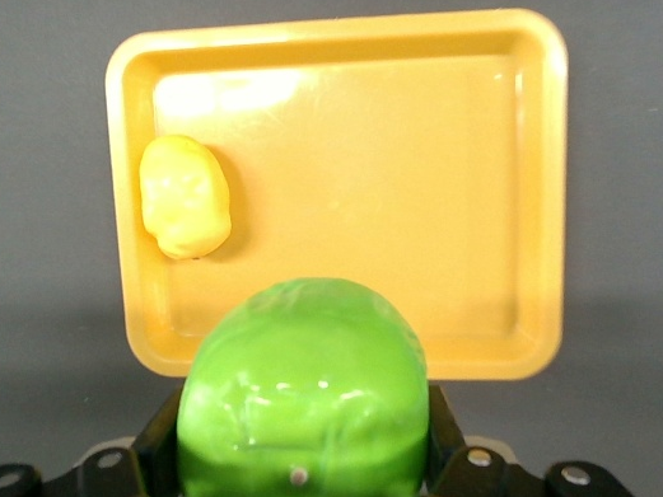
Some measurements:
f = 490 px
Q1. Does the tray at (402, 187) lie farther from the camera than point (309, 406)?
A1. Yes.

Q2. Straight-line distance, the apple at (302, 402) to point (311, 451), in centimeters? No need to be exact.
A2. Around 1cm.

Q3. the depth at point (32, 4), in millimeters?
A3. Around 385mm.

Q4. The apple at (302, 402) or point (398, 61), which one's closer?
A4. The apple at (302, 402).

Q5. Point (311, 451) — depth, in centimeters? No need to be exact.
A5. Around 11cm.

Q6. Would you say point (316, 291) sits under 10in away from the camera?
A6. Yes.

